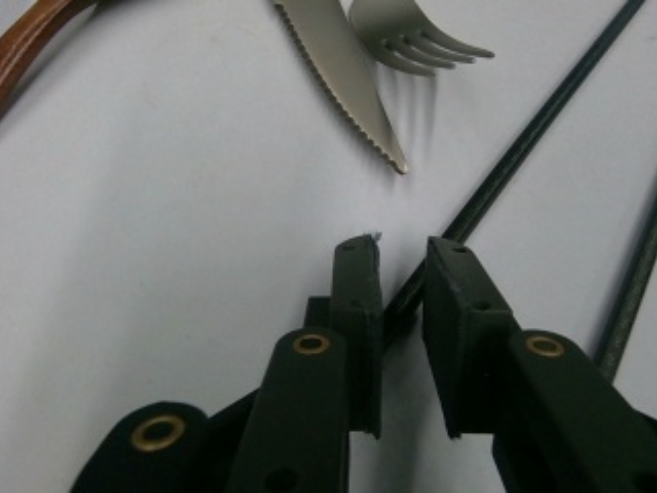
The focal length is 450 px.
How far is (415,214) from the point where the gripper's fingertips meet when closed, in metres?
0.021

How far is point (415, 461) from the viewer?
4.13 inches

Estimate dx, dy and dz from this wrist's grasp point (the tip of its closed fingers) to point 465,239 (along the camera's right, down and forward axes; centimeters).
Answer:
(1.9, -1.0, 0.8)

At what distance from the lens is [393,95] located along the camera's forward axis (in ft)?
0.444

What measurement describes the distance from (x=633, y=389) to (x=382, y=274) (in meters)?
0.070

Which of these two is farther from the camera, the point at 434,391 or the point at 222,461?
the point at 434,391

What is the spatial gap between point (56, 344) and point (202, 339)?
0.123ft

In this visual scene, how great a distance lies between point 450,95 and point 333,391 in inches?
4.17

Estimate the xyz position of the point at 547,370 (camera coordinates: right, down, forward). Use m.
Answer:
(0.031, 0.018, 0.062)

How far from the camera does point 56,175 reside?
5.29 inches

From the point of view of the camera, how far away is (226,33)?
0.480 ft

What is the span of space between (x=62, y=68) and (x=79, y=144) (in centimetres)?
2.9

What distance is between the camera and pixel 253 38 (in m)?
0.145

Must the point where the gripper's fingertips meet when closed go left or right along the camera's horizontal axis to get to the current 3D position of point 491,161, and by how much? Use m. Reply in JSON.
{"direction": "right", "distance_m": 0.030}

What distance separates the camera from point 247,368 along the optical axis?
114 millimetres

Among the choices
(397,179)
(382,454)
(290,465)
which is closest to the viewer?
(290,465)

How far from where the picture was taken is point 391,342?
0.096 meters

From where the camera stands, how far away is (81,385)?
0.116 metres

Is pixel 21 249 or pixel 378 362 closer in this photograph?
pixel 378 362

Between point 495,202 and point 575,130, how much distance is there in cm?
3.5

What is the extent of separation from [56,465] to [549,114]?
0.161 meters

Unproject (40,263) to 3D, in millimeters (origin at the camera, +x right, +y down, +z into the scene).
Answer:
(-78, 5, 126)

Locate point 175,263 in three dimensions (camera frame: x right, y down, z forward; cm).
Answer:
(-4.1, 0.5, 12.4)

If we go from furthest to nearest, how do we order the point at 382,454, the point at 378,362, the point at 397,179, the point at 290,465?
the point at 397,179, the point at 382,454, the point at 378,362, the point at 290,465

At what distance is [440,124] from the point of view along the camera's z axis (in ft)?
0.432

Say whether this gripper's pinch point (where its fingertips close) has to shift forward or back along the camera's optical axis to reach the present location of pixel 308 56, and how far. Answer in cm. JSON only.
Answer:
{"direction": "forward", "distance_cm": 2.4}

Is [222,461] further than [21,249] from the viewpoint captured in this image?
No
